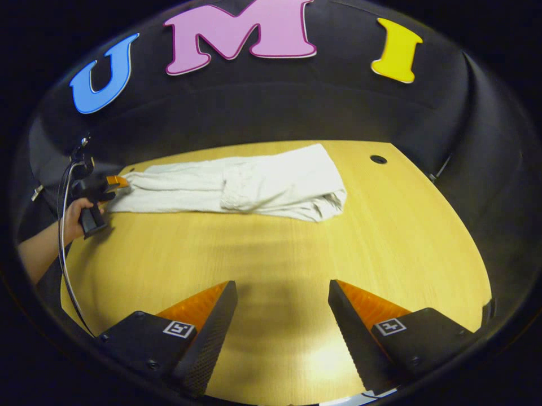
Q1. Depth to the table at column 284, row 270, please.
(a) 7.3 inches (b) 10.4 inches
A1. b

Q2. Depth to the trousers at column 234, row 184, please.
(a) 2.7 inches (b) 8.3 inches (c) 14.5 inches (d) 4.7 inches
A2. c

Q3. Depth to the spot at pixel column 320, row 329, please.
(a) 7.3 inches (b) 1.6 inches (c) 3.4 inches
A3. a

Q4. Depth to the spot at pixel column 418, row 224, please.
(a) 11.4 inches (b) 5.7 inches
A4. a

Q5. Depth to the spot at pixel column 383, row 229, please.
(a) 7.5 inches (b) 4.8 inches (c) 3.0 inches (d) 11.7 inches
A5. d

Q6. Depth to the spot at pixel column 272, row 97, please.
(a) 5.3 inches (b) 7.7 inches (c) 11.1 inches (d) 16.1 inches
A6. d

